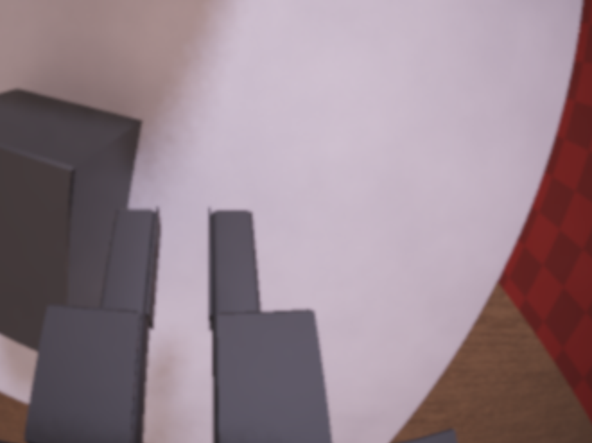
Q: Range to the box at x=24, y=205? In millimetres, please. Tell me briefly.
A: Seen from the camera, the box at x=24, y=205 lies at a depth of 85 millimetres.
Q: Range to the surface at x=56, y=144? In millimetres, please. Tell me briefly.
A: Seen from the camera, the surface at x=56, y=144 lies at a depth of 89 millimetres.
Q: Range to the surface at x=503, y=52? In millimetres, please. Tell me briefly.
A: Seen from the camera, the surface at x=503, y=52 lies at a depth of 127 millimetres.
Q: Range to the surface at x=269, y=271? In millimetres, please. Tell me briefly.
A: Seen from the camera, the surface at x=269, y=271 lies at a depth of 163 millimetres.
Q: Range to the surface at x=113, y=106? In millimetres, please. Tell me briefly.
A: Seen from the camera, the surface at x=113, y=106 lies at a depth of 128 millimetres.
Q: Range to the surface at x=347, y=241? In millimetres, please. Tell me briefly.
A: Seen from the camera, the surface at x=347, y=241 lies at a depth of 158 millimetres.
